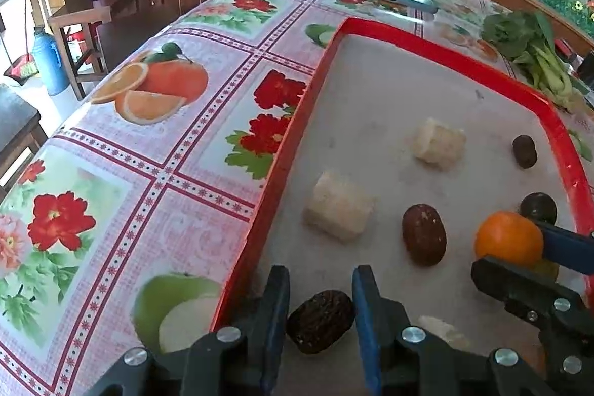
If a bug swapped left and right in a detector, which object would it wrongly call the left one, the wrinkled dark date at [424, 230] or the dark fruit at [317, 324]?

the wrinkled dark date

If objects are stored in an array ordered by image column, with index 0 at the left, which gets the last index: the wrinkled dark date at [424, 230] or the dark fruit at [317, 324]?

the wrinkled dark date

A caption banner slides in from one edge of the photo. From which edge, bottom or top, must it come to cover the dark fruit at [317, 324] before the wrinkled dark date at [424, 230]?

bottom

